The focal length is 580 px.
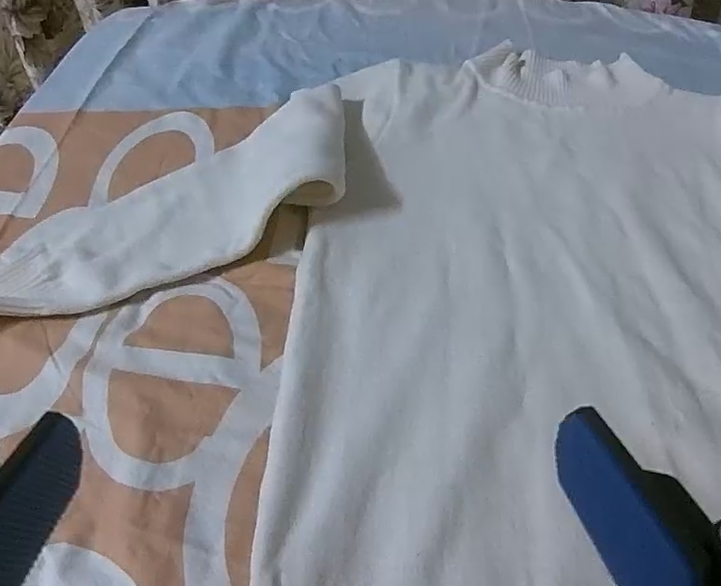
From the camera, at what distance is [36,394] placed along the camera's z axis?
1.021 ft

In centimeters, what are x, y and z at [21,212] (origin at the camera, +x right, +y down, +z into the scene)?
(-28.0, -6.2, 41.5)

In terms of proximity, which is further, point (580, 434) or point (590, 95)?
point (590, 95)

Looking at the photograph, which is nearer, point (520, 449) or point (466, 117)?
point (520, 449)

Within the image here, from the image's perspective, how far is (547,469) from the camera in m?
0.27

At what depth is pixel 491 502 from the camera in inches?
10.30

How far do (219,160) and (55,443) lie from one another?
0.37 m

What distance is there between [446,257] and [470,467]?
138mm

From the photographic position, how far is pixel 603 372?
11.84 inches

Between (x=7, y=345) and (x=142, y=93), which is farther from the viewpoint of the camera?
(x=142, y=93)

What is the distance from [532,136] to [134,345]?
0.33m

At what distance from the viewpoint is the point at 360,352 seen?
0.32 metres

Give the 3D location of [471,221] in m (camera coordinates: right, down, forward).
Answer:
(0.075, -0.047, 0.379)

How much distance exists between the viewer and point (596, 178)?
398 millimetres

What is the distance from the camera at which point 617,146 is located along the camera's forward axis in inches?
16.50

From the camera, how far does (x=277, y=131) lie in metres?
0.42

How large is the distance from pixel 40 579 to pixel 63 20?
97.9 centimetres

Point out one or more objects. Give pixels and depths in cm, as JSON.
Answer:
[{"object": "white knit sweater", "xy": [549, 340], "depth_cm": 31.7}, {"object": "table cover", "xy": [88, 377], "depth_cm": 31.8}, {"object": "small ruffled collar", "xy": [559, 76], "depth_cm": 47.6}]
